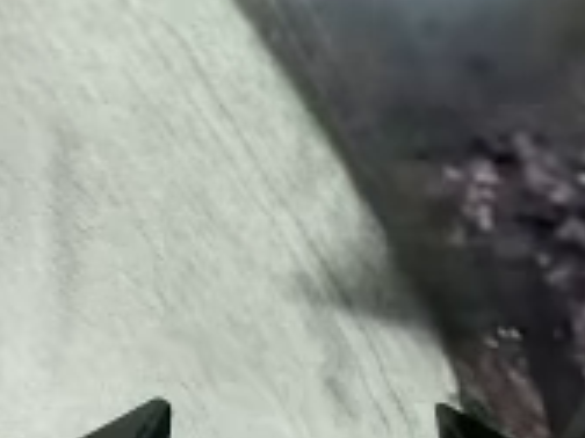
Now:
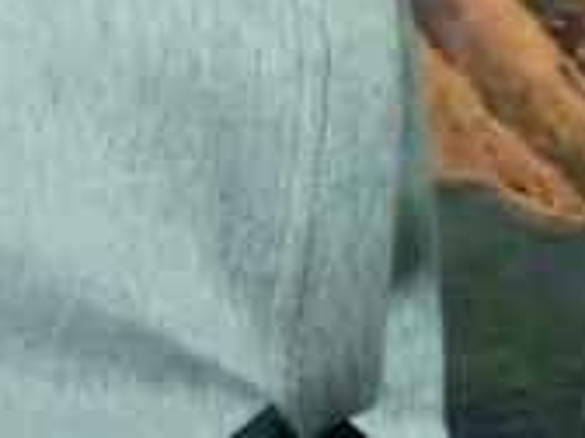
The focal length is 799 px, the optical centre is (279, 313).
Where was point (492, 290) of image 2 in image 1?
out of view
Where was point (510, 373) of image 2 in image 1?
out of view
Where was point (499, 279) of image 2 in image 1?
out of view
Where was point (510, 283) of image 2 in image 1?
out of view
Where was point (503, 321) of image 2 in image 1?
out of view
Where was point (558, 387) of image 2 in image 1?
out of view
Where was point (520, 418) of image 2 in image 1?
out of view
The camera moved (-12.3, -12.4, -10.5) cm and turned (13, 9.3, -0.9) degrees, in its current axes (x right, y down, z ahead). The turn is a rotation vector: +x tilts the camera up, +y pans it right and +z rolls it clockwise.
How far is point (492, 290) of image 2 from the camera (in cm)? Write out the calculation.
Same point in image 1: out of view, so can't triangulate
Depth ≈ 22.8 cm
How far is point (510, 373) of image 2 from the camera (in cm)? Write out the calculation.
Same point in image 1: out of view, so can't triangulate
Depth ≈ 23.5 cm
